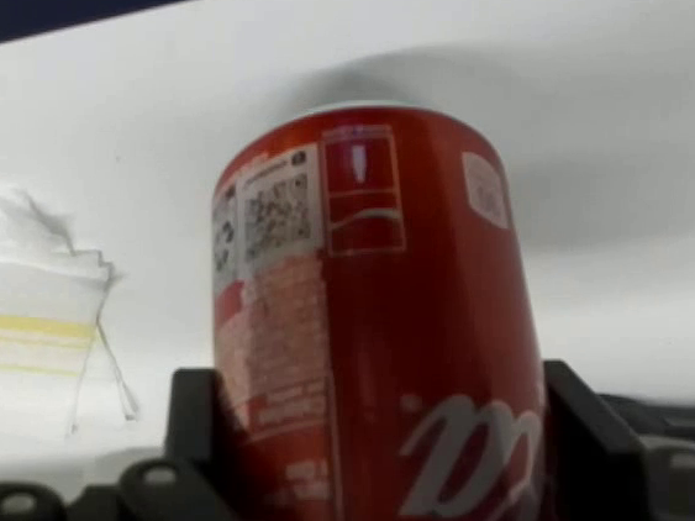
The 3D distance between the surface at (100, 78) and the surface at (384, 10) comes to 55 mm.
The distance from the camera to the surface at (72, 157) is 193 mm.
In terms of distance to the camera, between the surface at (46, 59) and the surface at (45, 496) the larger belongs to the surface at (46, 59).
